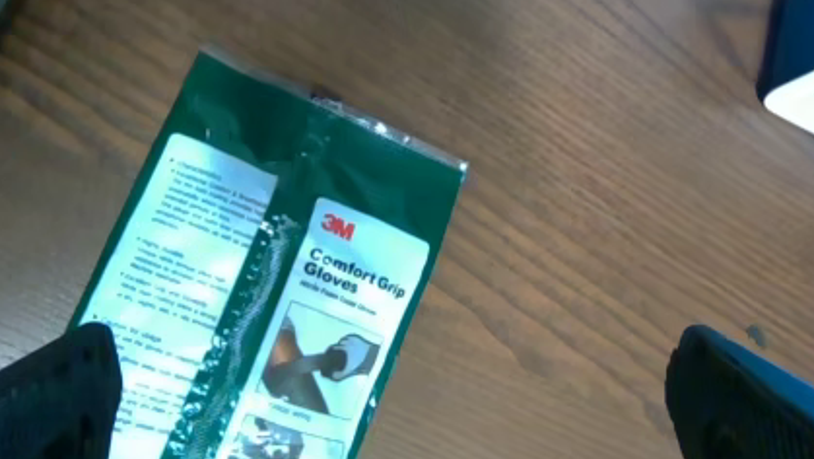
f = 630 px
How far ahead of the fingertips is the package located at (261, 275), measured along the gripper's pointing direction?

around 14.3 centimeters

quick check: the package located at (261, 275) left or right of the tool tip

left

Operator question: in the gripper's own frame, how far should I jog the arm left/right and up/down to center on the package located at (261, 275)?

5.3 centimeters left and 9.7 centimeters down

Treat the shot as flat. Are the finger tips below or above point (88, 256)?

below

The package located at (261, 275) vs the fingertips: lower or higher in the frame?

higher

